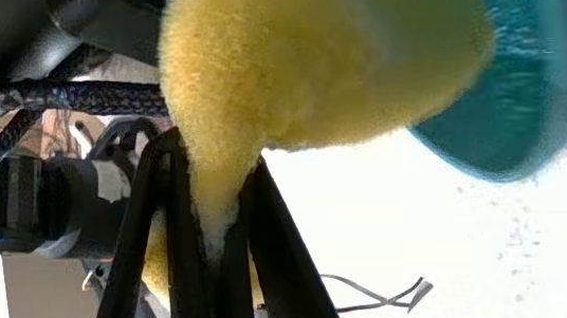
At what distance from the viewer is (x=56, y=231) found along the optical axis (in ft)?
1.640

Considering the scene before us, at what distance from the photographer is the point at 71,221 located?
50.4 centimetres

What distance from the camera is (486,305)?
1.013 feet

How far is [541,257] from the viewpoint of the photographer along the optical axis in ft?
0.920

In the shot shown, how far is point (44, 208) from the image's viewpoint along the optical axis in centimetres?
49.4

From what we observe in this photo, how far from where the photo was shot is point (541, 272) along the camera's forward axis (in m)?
0.282

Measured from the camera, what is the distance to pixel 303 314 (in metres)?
0.093

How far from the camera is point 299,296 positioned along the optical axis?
0.095 meters

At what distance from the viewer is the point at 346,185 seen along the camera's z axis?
356 millimetres
